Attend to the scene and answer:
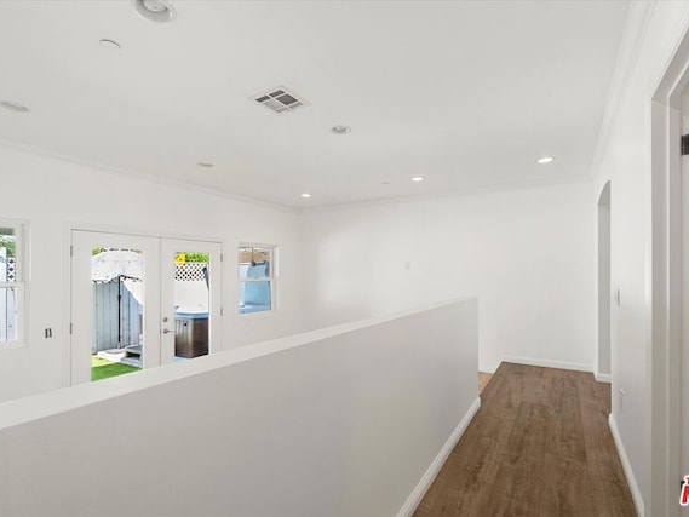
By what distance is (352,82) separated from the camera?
228 cm

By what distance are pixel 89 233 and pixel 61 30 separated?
2.56 metres

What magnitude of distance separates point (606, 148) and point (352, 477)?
3318mm

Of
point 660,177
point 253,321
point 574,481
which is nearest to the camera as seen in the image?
point 660,177

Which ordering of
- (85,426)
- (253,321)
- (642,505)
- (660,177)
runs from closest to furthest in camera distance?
(85,426), (660,177), (642,505), (253,321)

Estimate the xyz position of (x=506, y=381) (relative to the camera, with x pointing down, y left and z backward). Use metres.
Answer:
(1.45, -1.91, -4.21)

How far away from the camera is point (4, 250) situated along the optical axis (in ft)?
11.0

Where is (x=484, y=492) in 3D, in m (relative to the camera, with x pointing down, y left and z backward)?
(1.45, -0.87, -2.24)

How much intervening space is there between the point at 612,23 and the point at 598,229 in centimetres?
308

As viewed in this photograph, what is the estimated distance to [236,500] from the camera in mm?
1026

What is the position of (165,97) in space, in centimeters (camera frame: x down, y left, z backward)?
(-109, 121, -248)

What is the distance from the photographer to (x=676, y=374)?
150 cm

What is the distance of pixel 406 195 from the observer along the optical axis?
5.68 metres

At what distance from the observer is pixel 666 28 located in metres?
1.35

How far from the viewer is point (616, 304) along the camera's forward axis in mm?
2576

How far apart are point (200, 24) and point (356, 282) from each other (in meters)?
4.84

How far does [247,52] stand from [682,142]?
211 cm

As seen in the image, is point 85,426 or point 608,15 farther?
point 608,15

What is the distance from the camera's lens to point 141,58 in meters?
2.04

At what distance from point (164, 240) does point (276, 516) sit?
4073 mm

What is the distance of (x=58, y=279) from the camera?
3609 millimetres

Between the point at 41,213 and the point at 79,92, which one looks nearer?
the point at 79,92

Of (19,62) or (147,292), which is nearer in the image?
(19,62)
